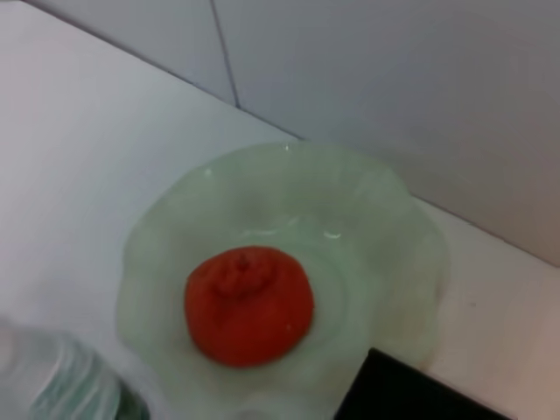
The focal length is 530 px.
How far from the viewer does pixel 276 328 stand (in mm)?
336

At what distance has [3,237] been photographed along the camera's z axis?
0.461 meters

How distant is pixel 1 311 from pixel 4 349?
0.111 ft

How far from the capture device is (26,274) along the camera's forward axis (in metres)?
0.436

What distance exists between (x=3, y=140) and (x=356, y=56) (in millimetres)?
371

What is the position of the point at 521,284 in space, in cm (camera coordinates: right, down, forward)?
(17.0, 5.3, 38.5)

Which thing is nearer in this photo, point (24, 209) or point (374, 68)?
point (374, 68)

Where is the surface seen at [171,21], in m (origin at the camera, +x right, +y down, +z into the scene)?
(-0.109, -0.180, 0.505)

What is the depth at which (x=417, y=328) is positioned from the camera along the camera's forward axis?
36.7 centimetres

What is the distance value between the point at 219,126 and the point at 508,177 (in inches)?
10.60

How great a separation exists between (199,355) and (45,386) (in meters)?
0.112

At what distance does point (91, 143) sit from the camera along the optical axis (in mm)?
518

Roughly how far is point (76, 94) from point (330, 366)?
0.398 m

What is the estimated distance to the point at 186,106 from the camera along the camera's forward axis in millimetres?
535

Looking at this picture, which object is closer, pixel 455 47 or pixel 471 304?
pixel 455 47

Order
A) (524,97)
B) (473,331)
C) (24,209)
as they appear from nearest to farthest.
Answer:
1. (524,97)
2. (473,331)
3. (24,209)

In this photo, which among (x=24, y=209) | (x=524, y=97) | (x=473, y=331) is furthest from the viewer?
(x=24, y=209)

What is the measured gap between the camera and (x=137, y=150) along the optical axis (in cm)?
50.6

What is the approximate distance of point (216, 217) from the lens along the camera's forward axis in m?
0.406

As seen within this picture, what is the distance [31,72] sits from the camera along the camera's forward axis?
596mm

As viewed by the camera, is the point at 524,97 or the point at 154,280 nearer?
the point at 524,97

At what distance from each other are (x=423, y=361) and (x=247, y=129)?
267 mm

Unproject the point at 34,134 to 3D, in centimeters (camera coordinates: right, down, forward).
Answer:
(-25.1, -7.7, 53.5)
